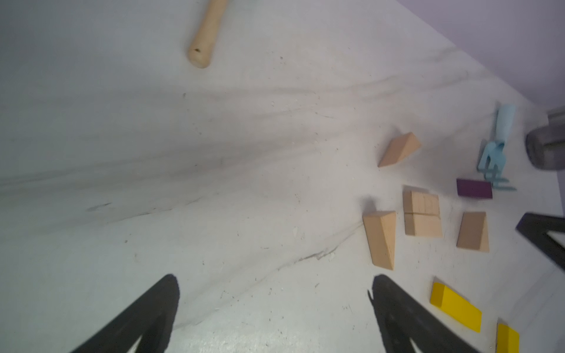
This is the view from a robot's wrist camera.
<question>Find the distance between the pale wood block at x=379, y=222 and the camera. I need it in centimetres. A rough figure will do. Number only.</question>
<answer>24</answer>
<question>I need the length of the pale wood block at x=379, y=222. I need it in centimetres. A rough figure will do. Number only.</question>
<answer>6</answer>
